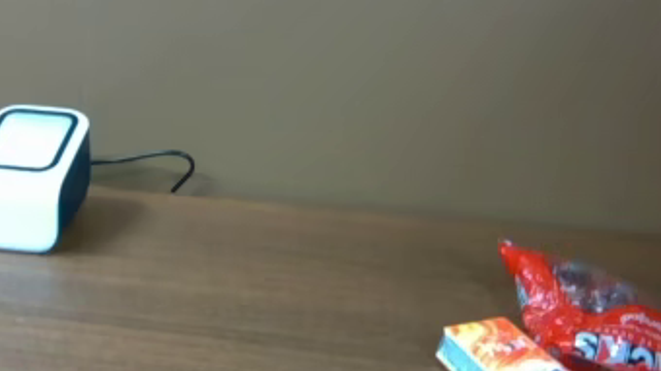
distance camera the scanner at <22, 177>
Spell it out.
Nineteen inches

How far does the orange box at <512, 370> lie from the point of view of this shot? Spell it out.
Fifteen inches

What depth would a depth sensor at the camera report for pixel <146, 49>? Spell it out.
Twenty-three inches

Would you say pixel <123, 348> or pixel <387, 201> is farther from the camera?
Pixel <387, 201>

